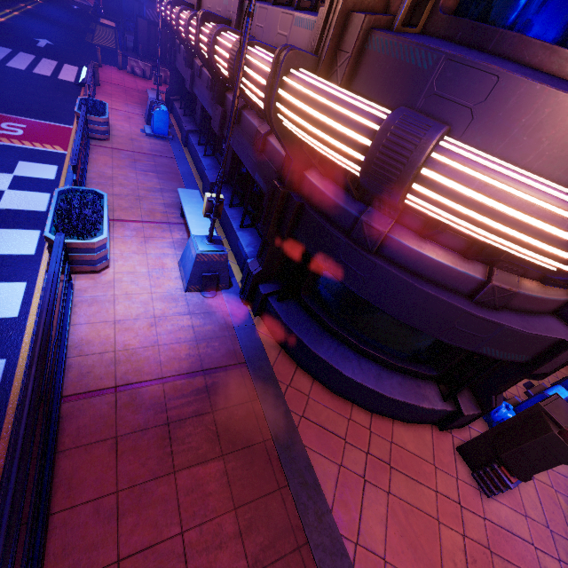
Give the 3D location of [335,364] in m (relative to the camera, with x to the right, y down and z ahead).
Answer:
(0.99, 1.56, 5.52)

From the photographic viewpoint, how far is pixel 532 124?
2.76 metres

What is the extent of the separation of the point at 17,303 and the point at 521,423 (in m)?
9.20

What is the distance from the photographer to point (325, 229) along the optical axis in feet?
15.1

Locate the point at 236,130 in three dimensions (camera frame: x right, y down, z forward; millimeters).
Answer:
(-1268, -4087, 7582)

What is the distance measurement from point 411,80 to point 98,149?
11216mm

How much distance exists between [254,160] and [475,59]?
469cm

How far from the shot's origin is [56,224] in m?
5.61

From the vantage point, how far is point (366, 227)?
13.8 ft

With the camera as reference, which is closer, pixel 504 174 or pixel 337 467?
pixel 504 174

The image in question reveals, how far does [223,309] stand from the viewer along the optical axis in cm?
657

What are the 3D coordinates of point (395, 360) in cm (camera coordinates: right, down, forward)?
(220, 152, 562)

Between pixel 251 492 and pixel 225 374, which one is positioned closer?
pixel 251 492

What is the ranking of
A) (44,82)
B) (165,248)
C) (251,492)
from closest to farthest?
(251,492)
(165,248)
(44,82)

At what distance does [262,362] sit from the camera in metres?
5.81

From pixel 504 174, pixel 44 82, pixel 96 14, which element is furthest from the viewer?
pixel 96 14

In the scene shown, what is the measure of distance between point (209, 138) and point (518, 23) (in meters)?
10.9

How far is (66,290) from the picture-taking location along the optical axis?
5230mm

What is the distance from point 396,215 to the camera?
405 cm

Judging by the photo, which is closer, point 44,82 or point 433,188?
point 433,188

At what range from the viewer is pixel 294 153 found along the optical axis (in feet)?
15.5

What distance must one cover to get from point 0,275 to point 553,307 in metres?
10.0

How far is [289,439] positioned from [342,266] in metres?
3.06
